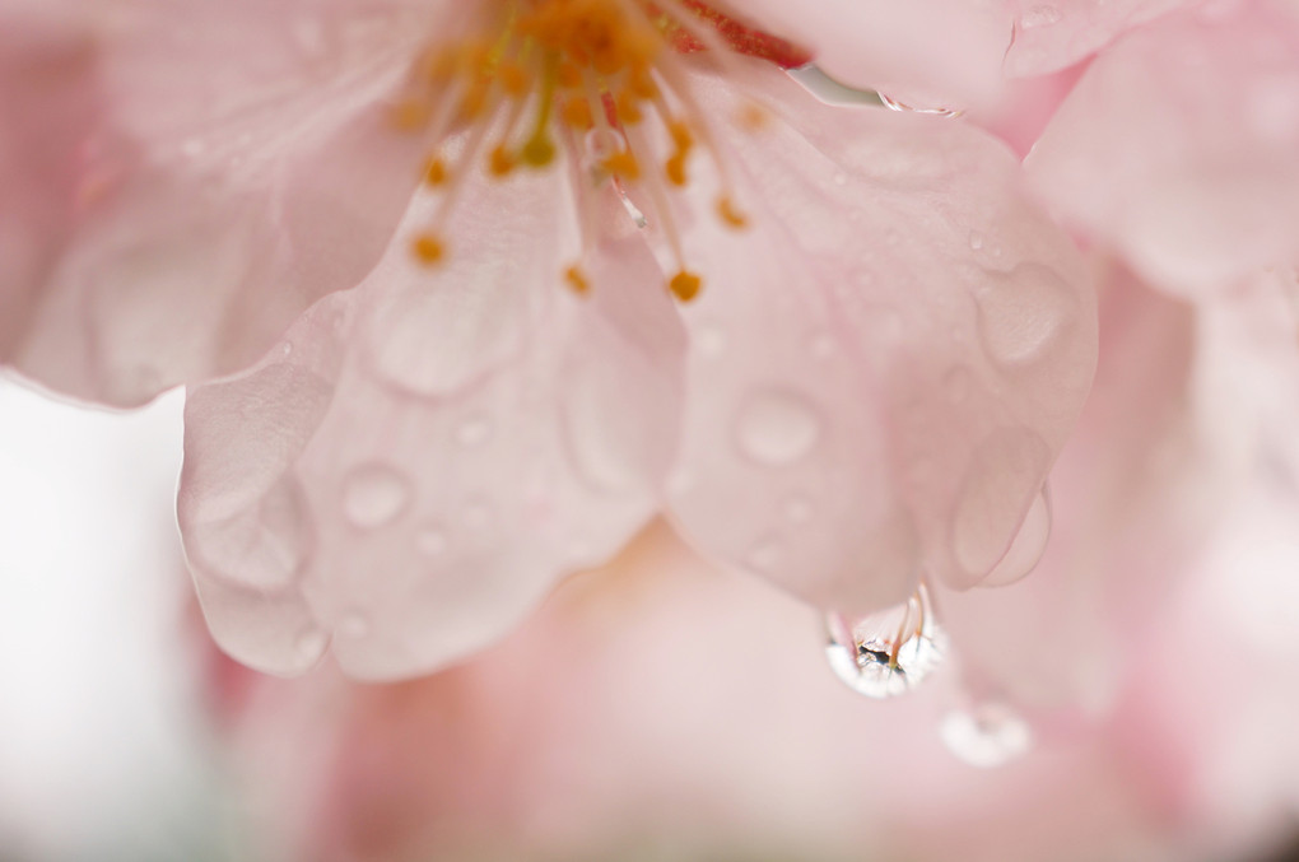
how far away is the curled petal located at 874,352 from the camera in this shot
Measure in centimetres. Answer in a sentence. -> Along the camera's viewing axis, the curled petal located at 874,352 is 4.9 centimeters out.
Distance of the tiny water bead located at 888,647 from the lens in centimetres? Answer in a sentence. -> Along the camera's viewing axis, the tiny water bead located at 888,647 is 5.2 centimeters out.
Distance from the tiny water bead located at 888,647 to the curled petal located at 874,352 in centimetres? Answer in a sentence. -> In the real scene, the curled petal located at 874,352 and the tiny water bead located at 888,647 are separated by 0.8 centimeters, point to point.
